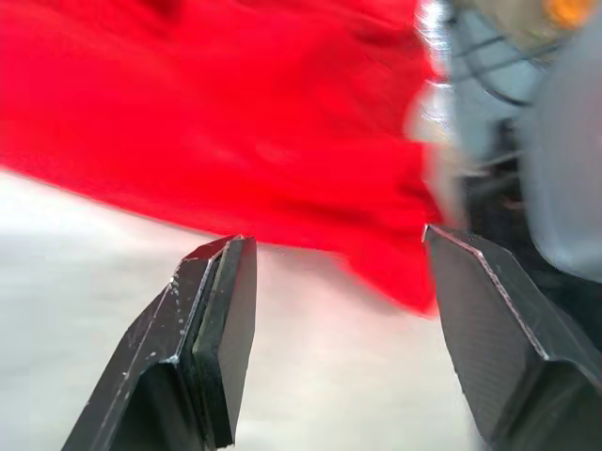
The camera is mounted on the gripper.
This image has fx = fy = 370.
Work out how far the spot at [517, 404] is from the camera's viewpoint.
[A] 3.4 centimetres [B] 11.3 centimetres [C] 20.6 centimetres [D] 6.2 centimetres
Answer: D
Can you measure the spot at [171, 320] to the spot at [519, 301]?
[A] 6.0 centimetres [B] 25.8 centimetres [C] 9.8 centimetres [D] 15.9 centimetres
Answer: A
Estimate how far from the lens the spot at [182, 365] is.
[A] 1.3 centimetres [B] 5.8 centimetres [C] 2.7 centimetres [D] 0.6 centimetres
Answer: B
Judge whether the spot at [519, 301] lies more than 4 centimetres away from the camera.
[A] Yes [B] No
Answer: A
